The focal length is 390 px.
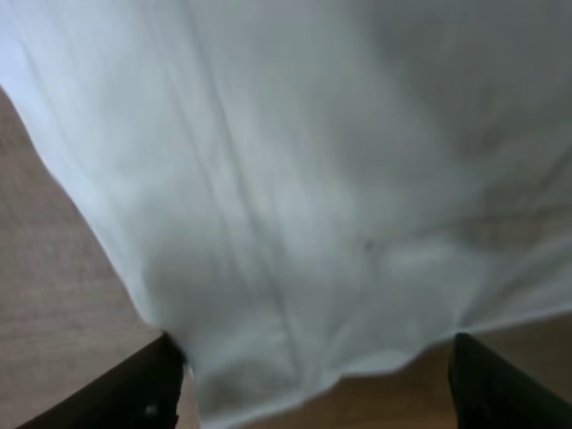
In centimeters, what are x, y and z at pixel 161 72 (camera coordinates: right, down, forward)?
(-2.0, -2.3, 6.3)

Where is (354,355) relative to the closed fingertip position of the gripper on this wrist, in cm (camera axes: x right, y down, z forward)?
(1.1, 0.4, 0.8)

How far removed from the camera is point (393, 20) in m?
0.061

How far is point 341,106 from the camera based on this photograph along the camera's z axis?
6.9 cm

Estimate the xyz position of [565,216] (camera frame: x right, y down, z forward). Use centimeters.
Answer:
(6.5, 0.0, 8.5)

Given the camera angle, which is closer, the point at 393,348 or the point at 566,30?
the point at 566,30

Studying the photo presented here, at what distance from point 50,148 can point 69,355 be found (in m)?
0.055

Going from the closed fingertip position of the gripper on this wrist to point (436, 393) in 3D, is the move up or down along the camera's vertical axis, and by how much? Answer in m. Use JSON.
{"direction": "down", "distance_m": 0.023}

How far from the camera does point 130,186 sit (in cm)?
7.4

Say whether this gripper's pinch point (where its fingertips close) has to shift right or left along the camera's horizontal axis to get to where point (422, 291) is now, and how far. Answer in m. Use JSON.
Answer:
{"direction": "right", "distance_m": 0.027}

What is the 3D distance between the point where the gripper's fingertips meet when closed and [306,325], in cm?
0.7

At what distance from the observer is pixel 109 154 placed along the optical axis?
70mm

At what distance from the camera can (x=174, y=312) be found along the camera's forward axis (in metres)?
0.091

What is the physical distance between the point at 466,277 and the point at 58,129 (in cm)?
9.1

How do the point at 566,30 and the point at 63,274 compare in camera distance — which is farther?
the point at 63,274

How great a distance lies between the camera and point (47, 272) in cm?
8.4

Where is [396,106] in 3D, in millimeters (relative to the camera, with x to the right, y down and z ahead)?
(20, -20, 69)

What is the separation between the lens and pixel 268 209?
0.078m

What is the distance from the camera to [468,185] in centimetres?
7.9

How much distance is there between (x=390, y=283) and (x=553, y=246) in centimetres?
4.2

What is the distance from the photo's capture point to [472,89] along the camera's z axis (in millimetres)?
68

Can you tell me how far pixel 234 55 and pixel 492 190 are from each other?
0.059m

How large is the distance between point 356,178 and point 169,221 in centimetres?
3.8
